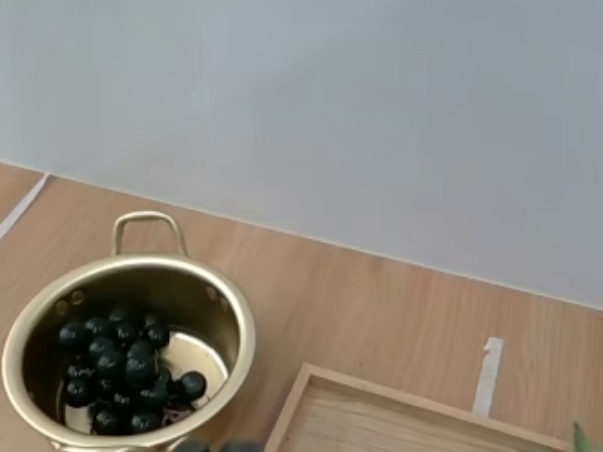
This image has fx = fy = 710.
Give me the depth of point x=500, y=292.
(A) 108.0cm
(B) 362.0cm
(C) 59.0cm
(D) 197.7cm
(C)

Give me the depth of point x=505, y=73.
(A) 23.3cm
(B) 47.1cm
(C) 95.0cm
(B)

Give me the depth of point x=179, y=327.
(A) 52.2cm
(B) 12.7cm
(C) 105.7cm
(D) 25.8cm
(A)

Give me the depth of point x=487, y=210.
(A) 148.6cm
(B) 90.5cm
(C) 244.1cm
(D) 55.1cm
(D)

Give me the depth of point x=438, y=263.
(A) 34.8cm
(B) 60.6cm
(B)

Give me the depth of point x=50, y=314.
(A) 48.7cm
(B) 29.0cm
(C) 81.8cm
(A)

